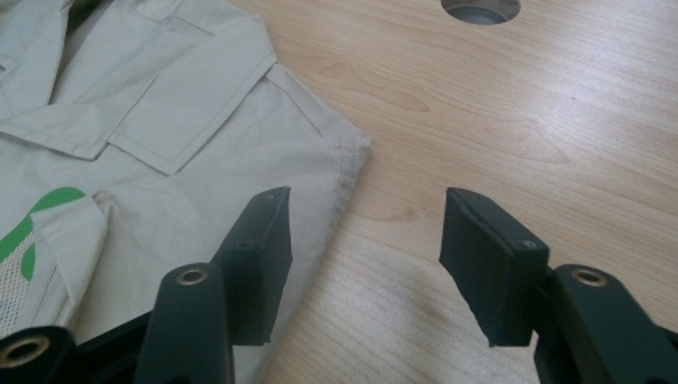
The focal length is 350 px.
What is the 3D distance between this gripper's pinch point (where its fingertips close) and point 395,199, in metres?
0.040

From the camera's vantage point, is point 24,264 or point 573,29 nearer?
point 24,264

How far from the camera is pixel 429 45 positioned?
204mm

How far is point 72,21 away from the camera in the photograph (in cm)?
21.6

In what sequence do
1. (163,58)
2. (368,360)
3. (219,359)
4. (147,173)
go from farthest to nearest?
(163,58)
(147,173)
(368,360)
(219,359)

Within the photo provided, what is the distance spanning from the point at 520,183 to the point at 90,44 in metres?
0.246

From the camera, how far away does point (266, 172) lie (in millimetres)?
134

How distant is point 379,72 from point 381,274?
115 mm

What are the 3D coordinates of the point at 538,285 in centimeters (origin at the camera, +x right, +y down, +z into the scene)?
(4.0, 1.9, 6.9)

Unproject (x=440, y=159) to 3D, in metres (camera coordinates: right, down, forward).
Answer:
(0.047, -0.015, 0.160)

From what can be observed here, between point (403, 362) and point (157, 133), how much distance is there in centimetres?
14.7

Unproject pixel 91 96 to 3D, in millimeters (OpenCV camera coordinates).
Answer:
(-131, -50, 184)

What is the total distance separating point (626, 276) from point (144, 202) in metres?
0.186

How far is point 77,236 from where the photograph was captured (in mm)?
129

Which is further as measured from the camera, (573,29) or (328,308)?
(573,29)

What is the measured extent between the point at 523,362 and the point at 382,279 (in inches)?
2.09

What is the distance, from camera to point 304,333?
0.122 metres

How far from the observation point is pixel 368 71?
0.194m

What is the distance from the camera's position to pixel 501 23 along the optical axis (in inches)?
8.51

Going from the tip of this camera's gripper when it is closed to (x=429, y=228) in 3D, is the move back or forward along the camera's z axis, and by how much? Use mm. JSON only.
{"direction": "forward", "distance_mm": 29}

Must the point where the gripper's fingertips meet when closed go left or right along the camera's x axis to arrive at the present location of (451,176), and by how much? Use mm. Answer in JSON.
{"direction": "right", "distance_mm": 42}

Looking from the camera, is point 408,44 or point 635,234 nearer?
point 635,234

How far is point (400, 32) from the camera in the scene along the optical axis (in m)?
0.212

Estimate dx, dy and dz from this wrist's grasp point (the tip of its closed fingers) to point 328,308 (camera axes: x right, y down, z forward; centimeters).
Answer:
(-1.2, 3.6, 1.4)

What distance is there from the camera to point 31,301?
0.128 meters

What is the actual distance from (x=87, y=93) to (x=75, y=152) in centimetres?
4.3

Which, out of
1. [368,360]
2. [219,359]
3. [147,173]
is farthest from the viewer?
[147,173]
